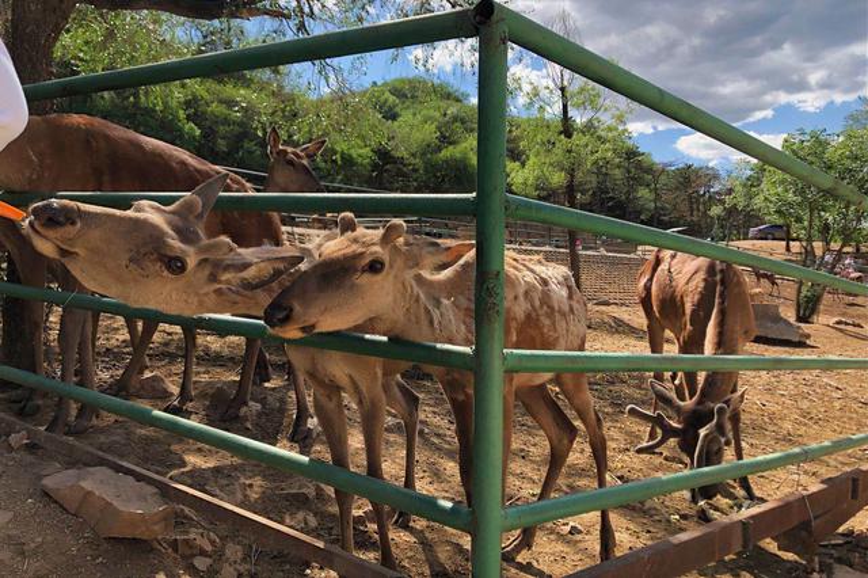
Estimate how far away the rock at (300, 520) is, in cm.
392.0
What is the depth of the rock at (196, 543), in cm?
287.5
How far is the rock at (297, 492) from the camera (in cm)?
420.7
